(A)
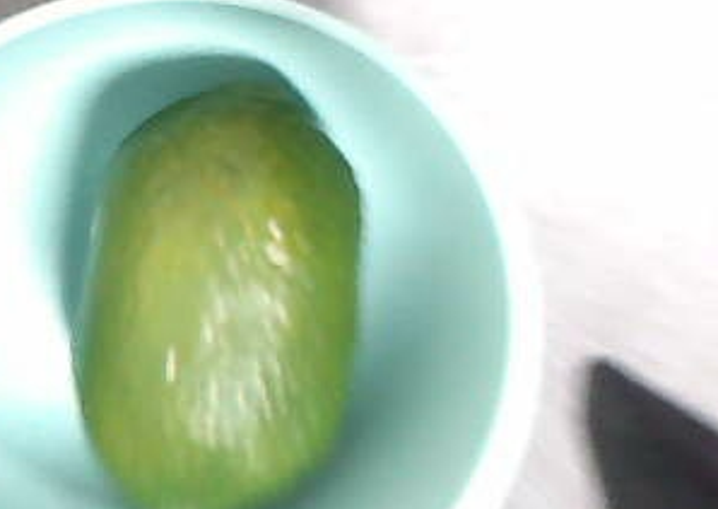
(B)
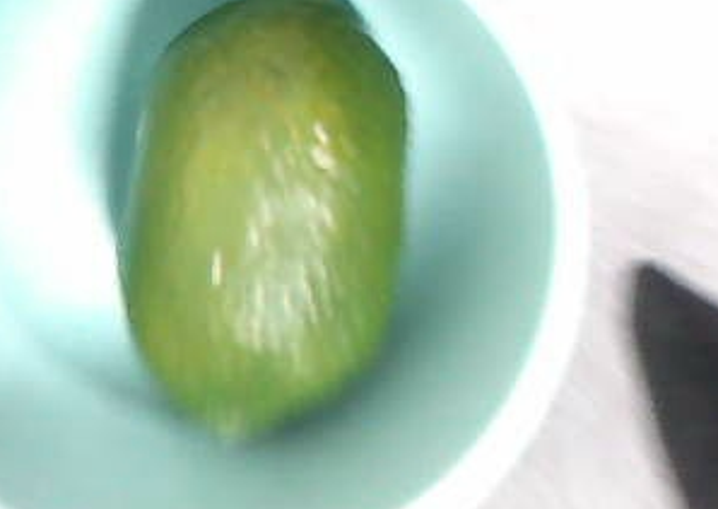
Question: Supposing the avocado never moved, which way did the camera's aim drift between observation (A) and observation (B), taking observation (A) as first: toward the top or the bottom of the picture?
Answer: The bottom.

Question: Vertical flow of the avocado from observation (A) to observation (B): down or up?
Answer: Up.

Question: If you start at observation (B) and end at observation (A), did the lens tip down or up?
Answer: Up.

